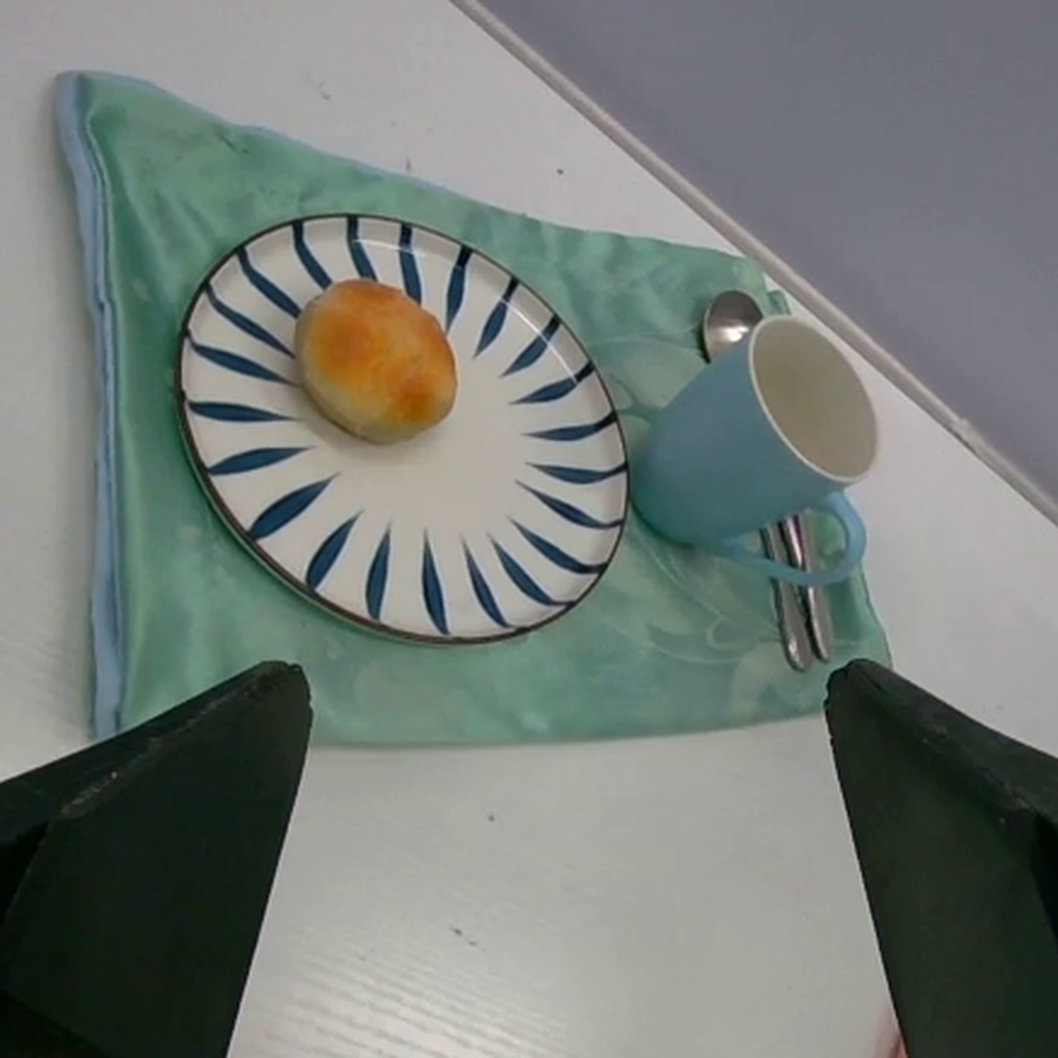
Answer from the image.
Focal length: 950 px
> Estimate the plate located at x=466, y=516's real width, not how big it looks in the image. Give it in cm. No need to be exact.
20
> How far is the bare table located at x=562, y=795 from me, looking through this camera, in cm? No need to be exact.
39
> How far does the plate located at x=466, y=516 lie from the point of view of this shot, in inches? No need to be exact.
16
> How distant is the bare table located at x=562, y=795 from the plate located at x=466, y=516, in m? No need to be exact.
0.12
